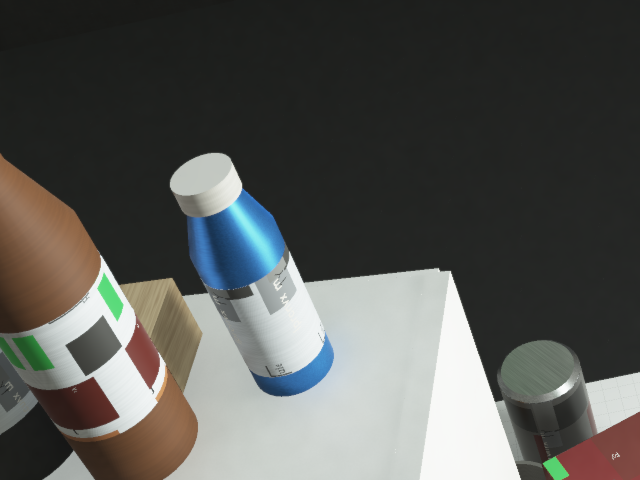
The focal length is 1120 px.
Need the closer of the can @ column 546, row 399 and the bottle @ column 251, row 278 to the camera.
the bottle
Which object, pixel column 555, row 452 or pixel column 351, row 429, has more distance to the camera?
pixel column 555, row 452
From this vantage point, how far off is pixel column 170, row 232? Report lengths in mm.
2673mm
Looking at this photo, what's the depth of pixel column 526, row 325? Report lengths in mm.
2075mm
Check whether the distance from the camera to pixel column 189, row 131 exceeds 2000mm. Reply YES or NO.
YES
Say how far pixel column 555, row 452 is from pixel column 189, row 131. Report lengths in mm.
2218mm
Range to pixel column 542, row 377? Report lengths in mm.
876mm
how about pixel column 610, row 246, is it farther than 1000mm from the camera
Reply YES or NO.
YES
